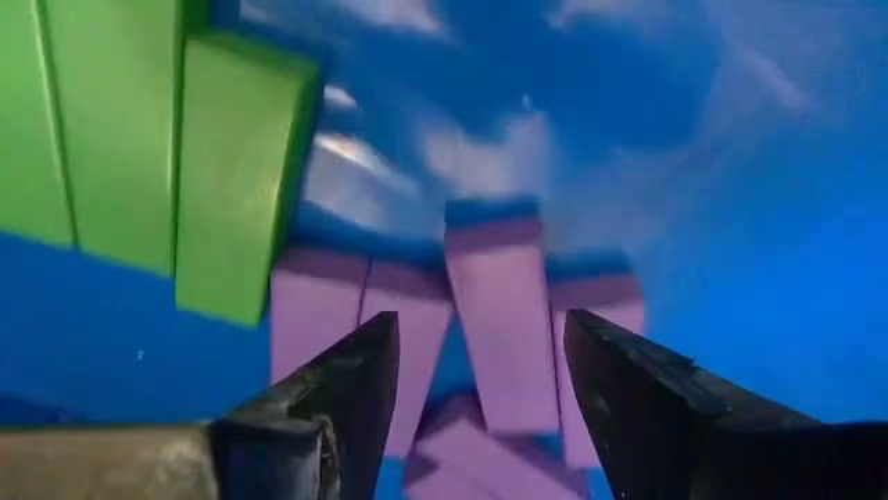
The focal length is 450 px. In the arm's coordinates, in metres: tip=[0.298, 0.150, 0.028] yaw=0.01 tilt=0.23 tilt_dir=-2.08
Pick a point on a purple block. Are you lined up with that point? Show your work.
Purple block: at (494, 252)
Spot straight below the gripper: (492, 281)
Offset right in the image ≈ 0.000 m
Offset up in the image ≈ 0.010 m
Image right, in the arm's axes = (cos(yaw), sin(yaw)) = (cos(0.01), sin(0.01)) = (1.000, 0.010)
Image up, in the arm's axes = (-sin(yaw), cos(yaw)) = (-0.010, 1.000)
Move = offset right * image right + offset up * image up = 0.000 * (1.000, 0.010) + 0.010 * (-0.010, 1.000) = (0.000, 0.010) m
Goal = tip + move = (0.298, 0.150) + (0.000, 0.010) = (0.298, 0.160) m
Distance to move = sqrt(0.000^2 + 0.010^2) = 0.010 m
Lined up (within 0.02 m)? 0.010 < 0.02, so yes
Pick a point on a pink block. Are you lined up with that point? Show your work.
Pink block: at (608, 296)
Spot straight below the gripper: (492, 281)
Offset right in the image ≈ 0.034 m
Offset up in the image ≈ -0.005 m
Image right, in the arm's axes = (cos(yaw), sin(yaw)) = (cos(0.01), sin(0.01)) = (1.000, 0.010)
Image up, in the arm's axes = (-sin(yaw), cos(yaw)) = (-0.010, 1.000)
Move = offset right * image right + offset up * image up = 0.034 * (1.000, 0.010) + (-0.005) * (-0.010, 1.000) = (0.034, -0.005) m
Goal = tip + move = (0.298, 0.150) + (0.034, -0.005) = (0.332, 0.145) m
Distance to move = sqrt(0.034^2 + (-0.005)^2) = 0.034 m
Lined up (within 0.02 m)? 0.034 >= 0.02, so no
